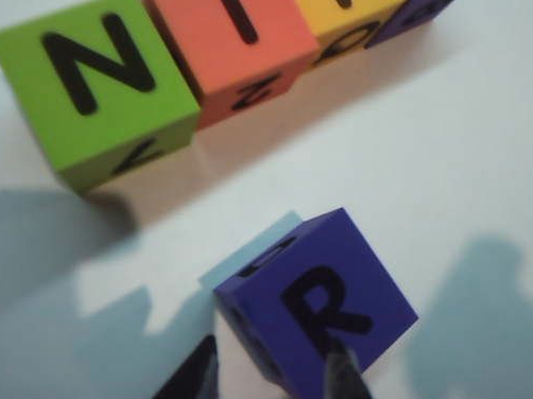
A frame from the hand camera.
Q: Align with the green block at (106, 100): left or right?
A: Hmm, left.
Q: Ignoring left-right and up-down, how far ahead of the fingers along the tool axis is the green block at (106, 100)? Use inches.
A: Close to 3.4 in.
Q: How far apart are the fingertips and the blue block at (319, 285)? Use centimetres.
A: 7.6 cm in a straight line.
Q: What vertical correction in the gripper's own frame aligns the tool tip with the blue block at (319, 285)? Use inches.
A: You'd move 1.6 in down.
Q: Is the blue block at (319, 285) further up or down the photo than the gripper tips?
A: The blue block at (319, 285) is further up in the photo.
